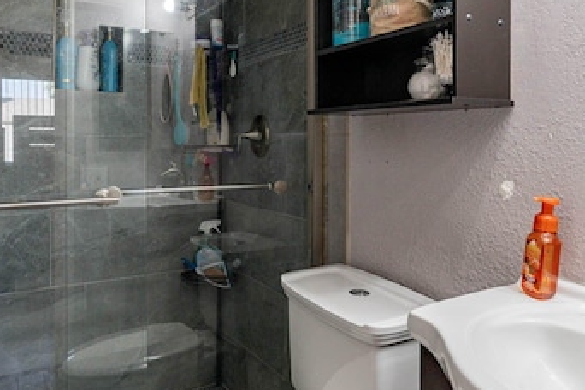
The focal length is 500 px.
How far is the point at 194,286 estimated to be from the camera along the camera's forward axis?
2.00 metres

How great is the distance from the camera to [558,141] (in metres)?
0.94

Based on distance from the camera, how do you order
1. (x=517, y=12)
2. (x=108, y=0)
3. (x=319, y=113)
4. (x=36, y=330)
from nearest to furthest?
(x=517, y=12) < (x=319, y=113) < (x=108, y=0) < (x=36, y=330)

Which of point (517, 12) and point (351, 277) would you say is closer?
point (517, 12)

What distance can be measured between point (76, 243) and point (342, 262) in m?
1.00

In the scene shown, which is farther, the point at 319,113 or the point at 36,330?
the point at 36,330

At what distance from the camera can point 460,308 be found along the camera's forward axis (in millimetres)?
879

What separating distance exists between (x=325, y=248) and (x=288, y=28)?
772 mm

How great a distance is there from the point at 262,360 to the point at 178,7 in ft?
4.28

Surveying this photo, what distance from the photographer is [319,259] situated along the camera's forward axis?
1.72 m

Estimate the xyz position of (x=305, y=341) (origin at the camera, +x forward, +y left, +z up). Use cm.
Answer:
(139, -4, -38)

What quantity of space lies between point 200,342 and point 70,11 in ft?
4.29

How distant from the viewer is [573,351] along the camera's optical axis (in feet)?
2.66

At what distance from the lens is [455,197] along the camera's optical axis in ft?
3.90

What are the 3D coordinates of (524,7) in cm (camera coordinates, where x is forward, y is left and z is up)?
(98, -49, 40)

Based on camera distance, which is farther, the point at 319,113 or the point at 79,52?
the point at 79,52

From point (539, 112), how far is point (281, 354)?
1.24 meters

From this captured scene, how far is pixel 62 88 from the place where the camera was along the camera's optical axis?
174 centimetres

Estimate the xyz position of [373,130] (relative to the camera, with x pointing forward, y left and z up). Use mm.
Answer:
(1478, -251, 198)

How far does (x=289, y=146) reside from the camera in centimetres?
175

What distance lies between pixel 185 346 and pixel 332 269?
2.62 ft

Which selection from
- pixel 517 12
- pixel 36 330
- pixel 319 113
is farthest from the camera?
pixel 36 330

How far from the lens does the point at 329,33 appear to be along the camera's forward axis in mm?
1413
